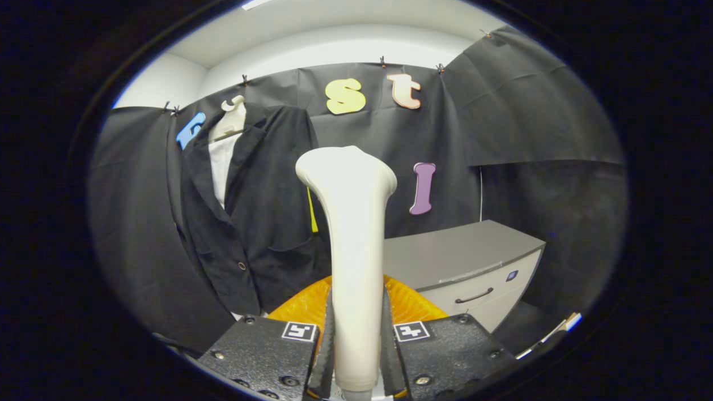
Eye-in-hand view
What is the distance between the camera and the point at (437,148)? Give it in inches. 33.0 inches
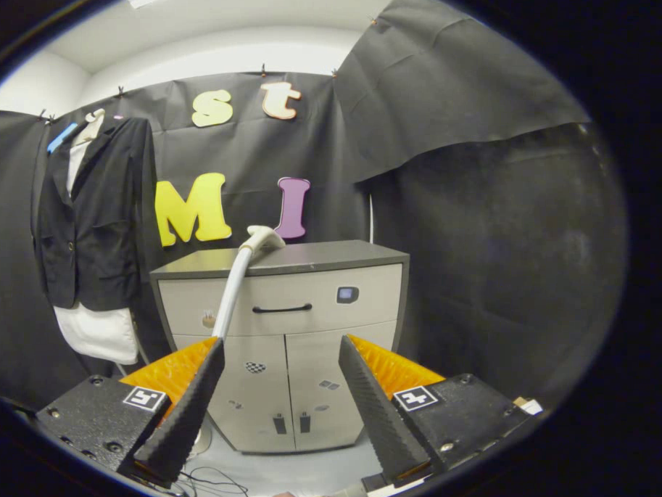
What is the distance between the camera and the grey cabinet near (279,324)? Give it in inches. 17.0 inches
